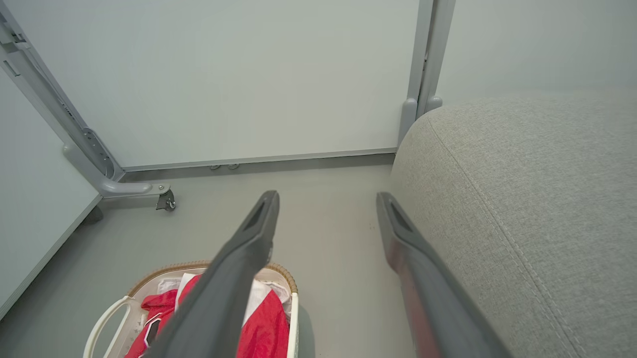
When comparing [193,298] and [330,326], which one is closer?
[193,298]

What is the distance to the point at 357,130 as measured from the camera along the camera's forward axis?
728 millimetres

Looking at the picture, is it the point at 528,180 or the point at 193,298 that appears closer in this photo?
the point at 193,298

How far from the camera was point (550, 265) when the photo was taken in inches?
7.51

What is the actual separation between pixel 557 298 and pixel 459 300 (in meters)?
0.20

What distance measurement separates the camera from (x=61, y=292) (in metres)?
0.57

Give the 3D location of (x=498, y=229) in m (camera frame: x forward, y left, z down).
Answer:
(0.233, -0.175, 0.050)

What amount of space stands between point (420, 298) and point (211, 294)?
55 mm

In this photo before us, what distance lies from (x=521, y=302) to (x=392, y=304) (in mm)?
335

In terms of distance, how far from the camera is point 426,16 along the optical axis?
546 mm

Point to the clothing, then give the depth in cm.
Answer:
[263, 327], 35.8 cm

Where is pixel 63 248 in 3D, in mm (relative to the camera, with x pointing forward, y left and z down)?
(677, 738, 206)

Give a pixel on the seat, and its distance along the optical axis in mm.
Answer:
[528,198], 234 mm

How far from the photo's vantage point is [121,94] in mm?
653

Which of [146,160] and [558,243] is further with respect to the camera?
[146,160]

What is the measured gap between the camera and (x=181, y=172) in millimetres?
899

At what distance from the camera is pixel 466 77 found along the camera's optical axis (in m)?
0.63

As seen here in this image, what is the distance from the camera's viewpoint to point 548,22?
539 mm
